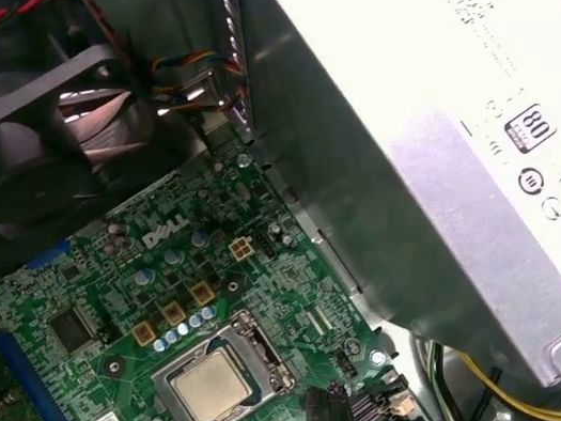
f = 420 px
**Estimate depth: pixel <298, 362>.
[A] 0.227 meters
[B] 0.321 meters
[C] 0.453 meters**
A

**Work out how far pixel <168, 372> is from the camera's viewpoint.
[A] 0.221 meters
[B] 0.942 meters
[C] 0.581 meters
[D] 0.359 meters**
A

**Which has the lower depth value, pixel <28, 86> or pixel <278, 157>?
[A] pixel <28, 86>
[B] pixel <278, 157>**
A

**More than 0.4 meters between the camera and pixel <259, 268>?
[A] Yes
[B] No**
B

**What's the as-the-crow-flies distance from pixel <467, 321> to pixel <278, 157>?
[A] 0.296 meters
[B] 0.136 meters
[C] 1.408 meters
[D] 0.646 meters**
B

**Estimate the distance between the camera and pixel <529, 82>.
[A] 0.056 meters
[B] 0.030 meters
[C] 0.102 meters
[D] 0.017 meters**
C

**So how far away from us is pixel <467, 321> in this picture?
[A] 0.060 meters
[B] 0.112 meters**
B

